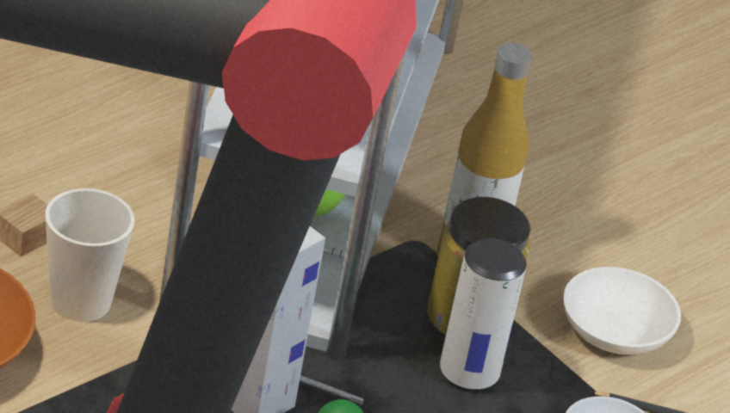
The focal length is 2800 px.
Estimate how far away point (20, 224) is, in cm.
245.4
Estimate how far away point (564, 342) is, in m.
2.484
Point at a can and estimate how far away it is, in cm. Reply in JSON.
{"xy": [483, 313], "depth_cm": 235.7}
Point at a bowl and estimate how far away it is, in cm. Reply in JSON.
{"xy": [621, 310], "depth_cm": 252.4}
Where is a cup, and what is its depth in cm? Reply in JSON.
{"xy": [85, 250], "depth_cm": 234.7}
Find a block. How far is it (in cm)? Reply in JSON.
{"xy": [23, 224], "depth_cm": 245.5}
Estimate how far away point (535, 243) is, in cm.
258.6
